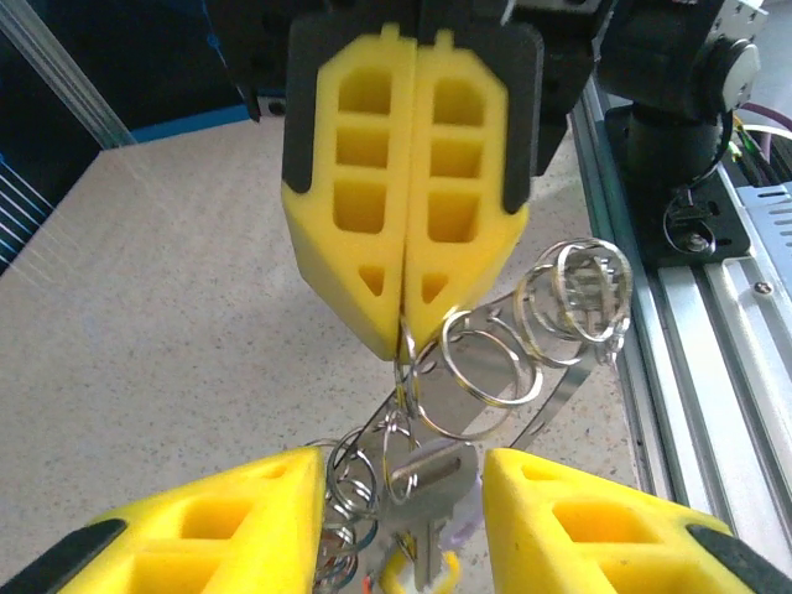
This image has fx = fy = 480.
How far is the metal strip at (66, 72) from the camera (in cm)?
71.3
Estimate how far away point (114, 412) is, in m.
0.411
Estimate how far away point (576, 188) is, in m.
0.426
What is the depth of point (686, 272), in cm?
34.4
